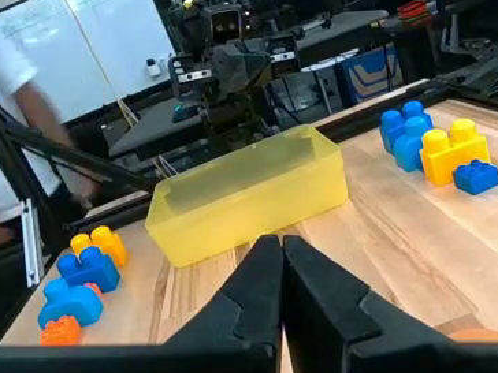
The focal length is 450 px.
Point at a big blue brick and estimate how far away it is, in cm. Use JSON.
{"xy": [74, 301], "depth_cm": 49.6}
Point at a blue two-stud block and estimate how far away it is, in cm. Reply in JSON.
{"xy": [475, 176], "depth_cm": 45.2}
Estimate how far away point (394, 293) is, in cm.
37.0
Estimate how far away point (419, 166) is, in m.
0.55
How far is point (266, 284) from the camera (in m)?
0.08
